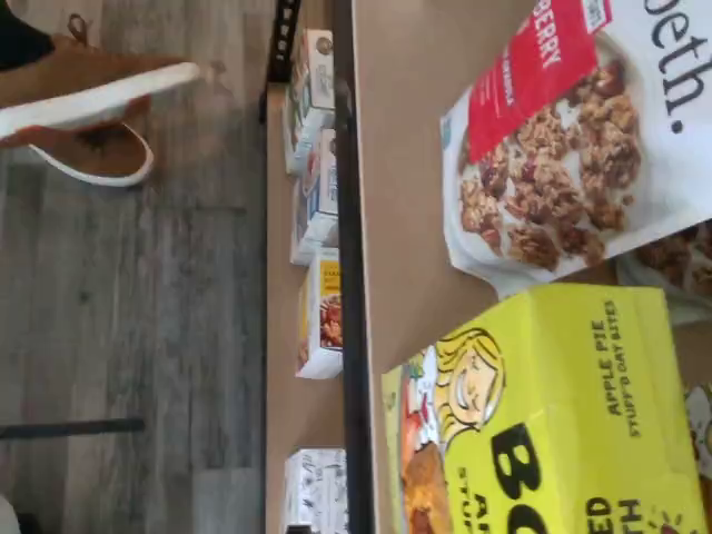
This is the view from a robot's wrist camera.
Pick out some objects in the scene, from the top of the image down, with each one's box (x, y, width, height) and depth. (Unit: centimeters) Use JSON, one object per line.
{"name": "white granola bag", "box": [441, 0, 271, 297], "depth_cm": 27.5}
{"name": "small white food box", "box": [283, 29, 52, 146], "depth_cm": 91.1}
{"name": "brown shoe", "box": [0, 36, 200, 110], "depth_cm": 94.3}
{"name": "brown shoe", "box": [30, 123, 124, 64], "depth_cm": 106.6}
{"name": "small white food box", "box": [294, 129, 44, 131], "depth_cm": 87.2}
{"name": "white granola bag", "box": [616, 221, 96, 104], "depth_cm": 34.9}
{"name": "small white food box", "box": [296, 248, 47, 131], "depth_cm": 80.8}
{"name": "yellow snack box", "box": [383, 285, 325, 249], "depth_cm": 19.3}
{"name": "small white food box", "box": [280, 449, 68, 85], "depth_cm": 77.2}

